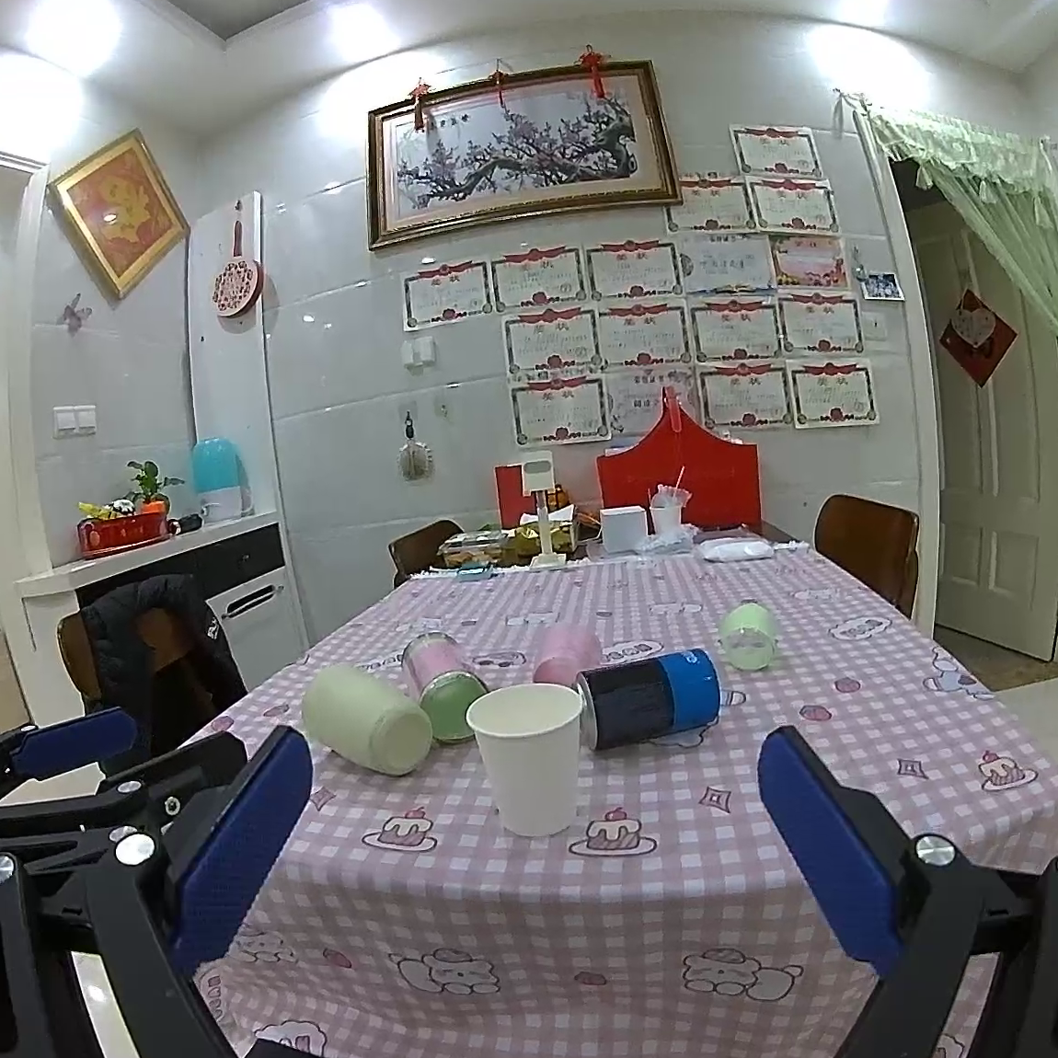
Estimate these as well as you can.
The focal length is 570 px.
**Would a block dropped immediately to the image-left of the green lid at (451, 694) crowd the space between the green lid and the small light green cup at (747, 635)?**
no

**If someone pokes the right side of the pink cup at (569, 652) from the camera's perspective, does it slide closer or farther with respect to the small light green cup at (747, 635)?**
farther

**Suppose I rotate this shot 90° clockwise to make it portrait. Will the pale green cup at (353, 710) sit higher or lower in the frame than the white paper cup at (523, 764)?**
higher

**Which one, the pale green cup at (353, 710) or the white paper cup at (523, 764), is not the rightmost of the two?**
the pale green cup

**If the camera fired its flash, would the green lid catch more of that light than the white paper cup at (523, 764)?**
no

